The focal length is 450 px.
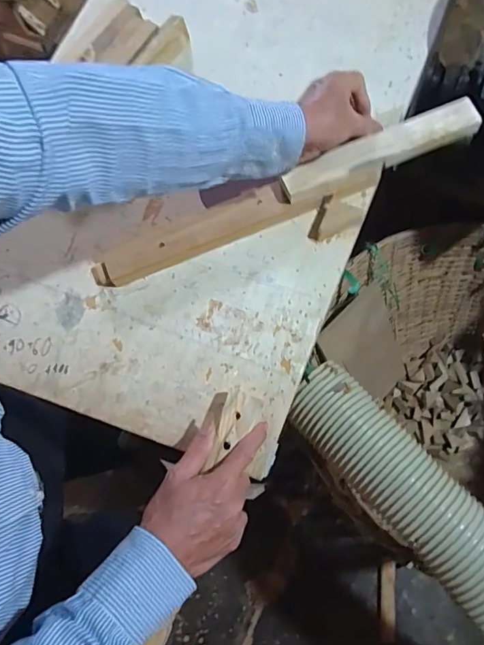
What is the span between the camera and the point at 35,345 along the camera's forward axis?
23.48 inches

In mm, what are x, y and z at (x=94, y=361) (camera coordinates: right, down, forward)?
(-177, 51, 576)

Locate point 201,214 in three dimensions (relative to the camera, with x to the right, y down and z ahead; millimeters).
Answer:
(-47, -135, 600)

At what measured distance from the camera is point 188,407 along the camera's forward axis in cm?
54.6

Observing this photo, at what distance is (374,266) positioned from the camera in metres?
1.09

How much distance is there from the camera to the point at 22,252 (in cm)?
63.8

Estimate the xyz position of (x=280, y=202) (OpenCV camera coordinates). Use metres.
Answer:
(0.054, -0.153, 0.591)

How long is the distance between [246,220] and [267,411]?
0.25 metres

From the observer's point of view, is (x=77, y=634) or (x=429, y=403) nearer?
(x=77, y=634)

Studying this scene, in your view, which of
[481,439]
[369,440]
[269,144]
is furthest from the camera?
[481,439]

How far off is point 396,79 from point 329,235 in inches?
10.48

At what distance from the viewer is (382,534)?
29.52 inches

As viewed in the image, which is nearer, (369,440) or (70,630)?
(70,630)

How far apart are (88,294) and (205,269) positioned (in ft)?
0.49

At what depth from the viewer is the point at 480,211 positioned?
97.2 cm

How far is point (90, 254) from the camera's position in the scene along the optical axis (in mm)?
612

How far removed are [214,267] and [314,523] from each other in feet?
3.30

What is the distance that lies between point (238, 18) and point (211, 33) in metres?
0.05

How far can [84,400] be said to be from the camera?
564mm

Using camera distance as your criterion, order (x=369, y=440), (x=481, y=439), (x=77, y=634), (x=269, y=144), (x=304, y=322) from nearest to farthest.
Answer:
(x=77, y=634) < (x=269, y=144) < (x=304, y=322) < (x=369, y=440) < (x=481, y=439)

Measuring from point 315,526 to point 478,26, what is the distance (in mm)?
2256

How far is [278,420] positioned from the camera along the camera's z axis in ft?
1.71

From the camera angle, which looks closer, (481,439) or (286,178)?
(286,178)
